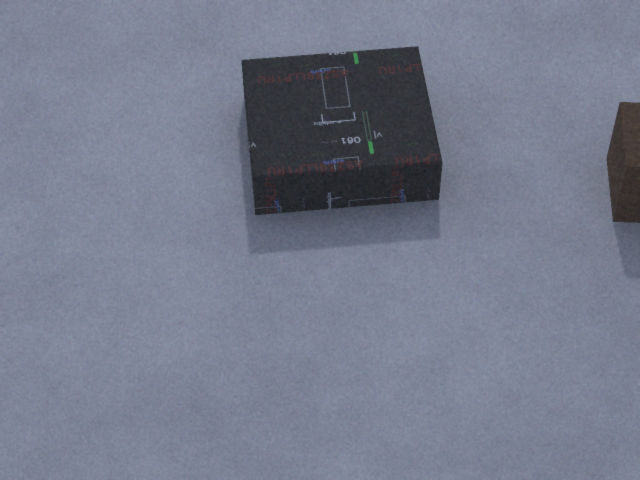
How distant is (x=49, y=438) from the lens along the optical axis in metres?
0.56

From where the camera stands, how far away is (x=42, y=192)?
641mm

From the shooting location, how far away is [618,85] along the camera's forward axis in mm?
681

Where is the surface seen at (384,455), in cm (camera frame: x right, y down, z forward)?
(2.6, 8.7, 55.4)

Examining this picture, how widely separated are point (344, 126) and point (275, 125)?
32 millimetres

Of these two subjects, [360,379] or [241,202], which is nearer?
[360,379]

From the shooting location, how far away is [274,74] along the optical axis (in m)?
0.65

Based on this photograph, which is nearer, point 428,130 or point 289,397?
point 289,397

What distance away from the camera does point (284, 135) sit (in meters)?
0.62

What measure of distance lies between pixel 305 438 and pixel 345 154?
0.439 feet

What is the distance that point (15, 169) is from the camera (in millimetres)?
650

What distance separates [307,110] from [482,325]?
0.13 m

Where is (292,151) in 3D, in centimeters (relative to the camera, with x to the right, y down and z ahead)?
(-1.2, -4.0, 61.9)

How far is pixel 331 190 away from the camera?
2.041ft

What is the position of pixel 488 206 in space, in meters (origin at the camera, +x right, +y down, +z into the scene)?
(0.078, -0.015, 0.634)

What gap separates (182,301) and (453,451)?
13.6 centimetres

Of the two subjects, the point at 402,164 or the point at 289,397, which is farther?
the point at 402,164

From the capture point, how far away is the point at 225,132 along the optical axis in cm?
66.3

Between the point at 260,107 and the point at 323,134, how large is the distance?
34mm

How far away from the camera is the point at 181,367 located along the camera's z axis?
0.58 meters

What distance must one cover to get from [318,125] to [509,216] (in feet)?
0.32
